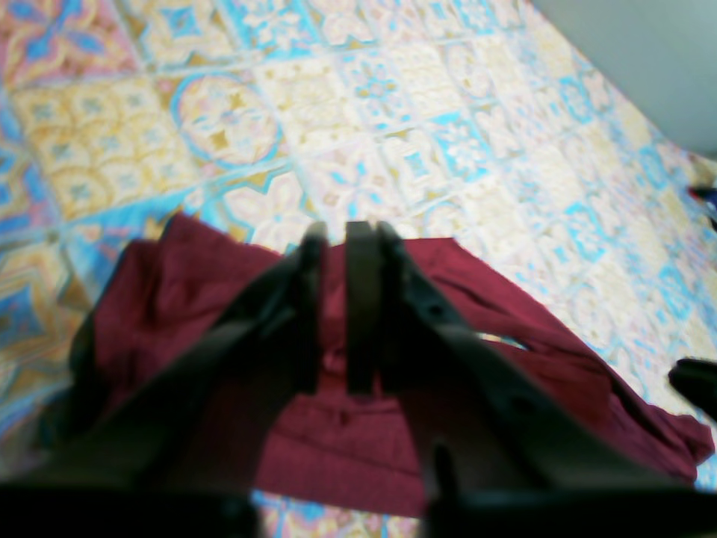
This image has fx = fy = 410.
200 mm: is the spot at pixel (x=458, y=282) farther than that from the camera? Yes.
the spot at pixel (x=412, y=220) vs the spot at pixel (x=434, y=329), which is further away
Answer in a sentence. The more distant is the spot at pixel (x=412, y=220).
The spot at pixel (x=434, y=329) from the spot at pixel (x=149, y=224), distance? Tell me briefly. Just about 246 mm.
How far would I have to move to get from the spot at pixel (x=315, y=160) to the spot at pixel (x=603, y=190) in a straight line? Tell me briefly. Somewhere around 526 mm.
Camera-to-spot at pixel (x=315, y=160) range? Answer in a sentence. The depth is 358 mm.
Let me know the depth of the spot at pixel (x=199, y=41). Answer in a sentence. I'd say 330 mm.
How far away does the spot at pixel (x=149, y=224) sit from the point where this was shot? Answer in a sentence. I'd say 267 mm.
